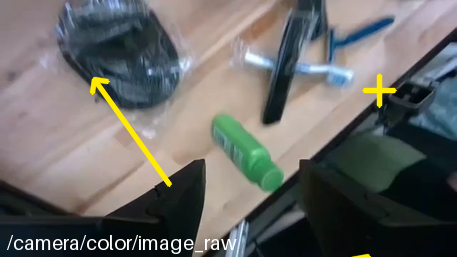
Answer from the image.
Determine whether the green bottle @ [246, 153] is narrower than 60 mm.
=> Yes.
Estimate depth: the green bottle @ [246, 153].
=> I'd say 202 mm.
